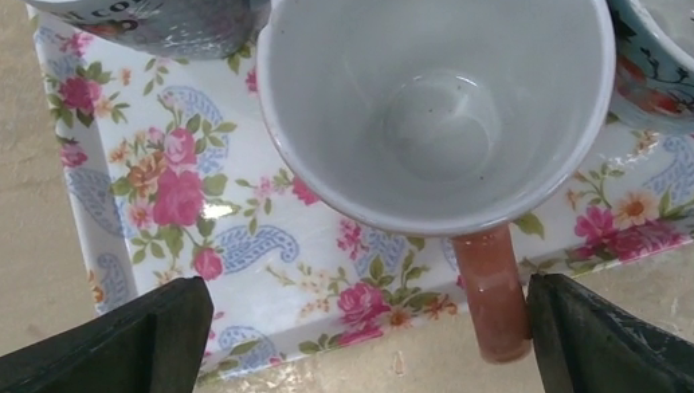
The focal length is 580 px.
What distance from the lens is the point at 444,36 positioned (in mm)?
186

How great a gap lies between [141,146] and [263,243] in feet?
0.227

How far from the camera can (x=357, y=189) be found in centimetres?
14.2

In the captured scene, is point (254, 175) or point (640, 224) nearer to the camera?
point (640, 224)

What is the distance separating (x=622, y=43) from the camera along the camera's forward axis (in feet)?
0.440

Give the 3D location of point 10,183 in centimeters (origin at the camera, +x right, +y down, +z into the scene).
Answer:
(-15.0, -0.6, 27.1)

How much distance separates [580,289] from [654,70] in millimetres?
55

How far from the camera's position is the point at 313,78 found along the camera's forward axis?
0.508 ft

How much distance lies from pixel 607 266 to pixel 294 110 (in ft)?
0.427

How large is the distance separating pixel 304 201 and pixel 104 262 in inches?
3.36

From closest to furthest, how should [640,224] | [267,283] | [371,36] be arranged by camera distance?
1. [371,36]
2. [640,224]
3. [267,283]

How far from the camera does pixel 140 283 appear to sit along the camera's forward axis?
252 mm

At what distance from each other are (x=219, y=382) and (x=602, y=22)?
0.201m

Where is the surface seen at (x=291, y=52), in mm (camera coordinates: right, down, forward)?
(-13, -35, 143)

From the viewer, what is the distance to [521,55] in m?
0.167

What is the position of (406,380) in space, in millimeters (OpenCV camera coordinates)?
(24, 73, 229)

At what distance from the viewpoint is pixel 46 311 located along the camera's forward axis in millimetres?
263

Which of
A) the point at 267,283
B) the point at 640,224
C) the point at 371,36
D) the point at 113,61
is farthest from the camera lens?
the point at 113,61

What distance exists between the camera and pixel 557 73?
147mm

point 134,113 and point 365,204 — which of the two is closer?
point 365,204

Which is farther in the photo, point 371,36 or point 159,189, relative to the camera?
point 159,189

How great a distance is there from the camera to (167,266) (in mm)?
250

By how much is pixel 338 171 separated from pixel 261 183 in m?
0.103
